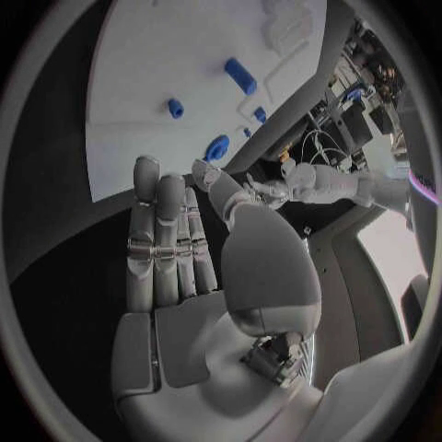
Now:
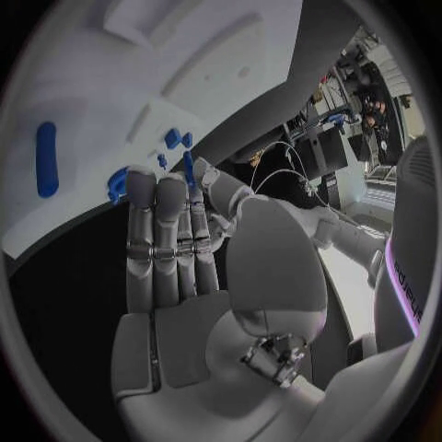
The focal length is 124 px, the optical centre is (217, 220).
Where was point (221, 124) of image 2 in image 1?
[276, 112]
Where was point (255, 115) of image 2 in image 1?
[295, 103]
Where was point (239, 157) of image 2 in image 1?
[272, 154]
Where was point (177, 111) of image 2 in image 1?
[264, 96]
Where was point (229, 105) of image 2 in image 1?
[285, 95]
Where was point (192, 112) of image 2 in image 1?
[269, 98]
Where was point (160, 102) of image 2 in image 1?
[261, 87]
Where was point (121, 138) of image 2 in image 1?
[235, 106]
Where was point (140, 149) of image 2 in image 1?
[237, 121]
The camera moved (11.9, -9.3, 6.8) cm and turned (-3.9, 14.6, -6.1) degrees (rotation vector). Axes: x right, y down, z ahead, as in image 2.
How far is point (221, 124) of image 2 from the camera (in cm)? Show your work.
Same point in image 1: (276, 112)
Lens distortion: too large to triangulate
Depth ~ 24.8 cm
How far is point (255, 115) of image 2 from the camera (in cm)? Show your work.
Same point in image 1: (295, 103)
Lens distortion: too large to triangulate
Depth ~ 27.7 cm
